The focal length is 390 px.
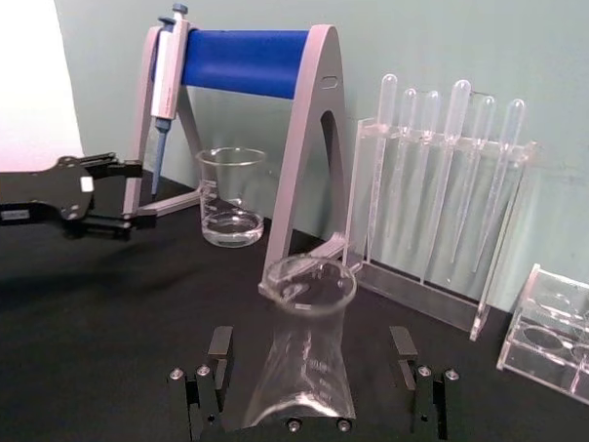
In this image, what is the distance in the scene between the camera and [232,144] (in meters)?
0.635

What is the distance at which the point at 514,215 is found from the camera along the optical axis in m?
0.382

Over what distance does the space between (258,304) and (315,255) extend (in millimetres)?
105

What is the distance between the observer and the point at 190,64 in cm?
47.7

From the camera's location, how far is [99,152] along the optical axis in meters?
0.959

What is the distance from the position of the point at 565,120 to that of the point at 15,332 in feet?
1.764

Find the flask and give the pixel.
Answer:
[300,367]

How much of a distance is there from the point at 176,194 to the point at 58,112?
50.7cm

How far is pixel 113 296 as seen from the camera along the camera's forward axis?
41.4 centimetres

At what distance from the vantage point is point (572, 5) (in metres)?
0.308

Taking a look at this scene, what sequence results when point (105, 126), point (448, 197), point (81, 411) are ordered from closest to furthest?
point (81, 411) < point (448, 197) < point (105, 126)

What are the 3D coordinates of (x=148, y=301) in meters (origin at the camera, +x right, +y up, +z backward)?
(-0.156, -0.085, -0.409)

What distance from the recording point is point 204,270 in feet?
1.527

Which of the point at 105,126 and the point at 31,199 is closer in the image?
the point at 31,199

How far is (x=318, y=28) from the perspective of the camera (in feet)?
1.185

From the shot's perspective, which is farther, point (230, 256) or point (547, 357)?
point (230, 256)

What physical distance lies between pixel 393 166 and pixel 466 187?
82 millimetres

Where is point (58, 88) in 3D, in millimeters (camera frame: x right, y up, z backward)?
(-580, 327, -932)
